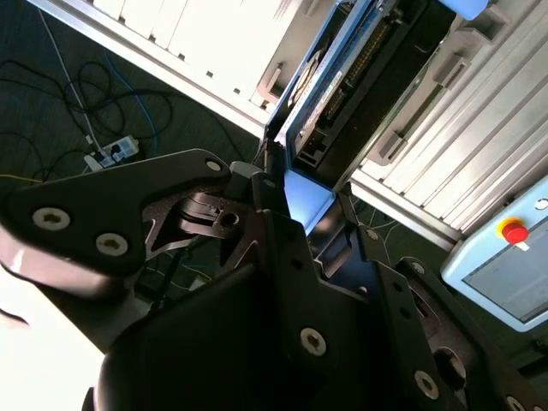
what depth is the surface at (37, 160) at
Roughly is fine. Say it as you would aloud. one hundred forty centimetres
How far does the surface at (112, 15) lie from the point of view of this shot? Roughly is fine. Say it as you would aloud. forty centimetres
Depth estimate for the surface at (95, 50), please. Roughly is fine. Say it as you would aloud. one hundred nineteen centimetres
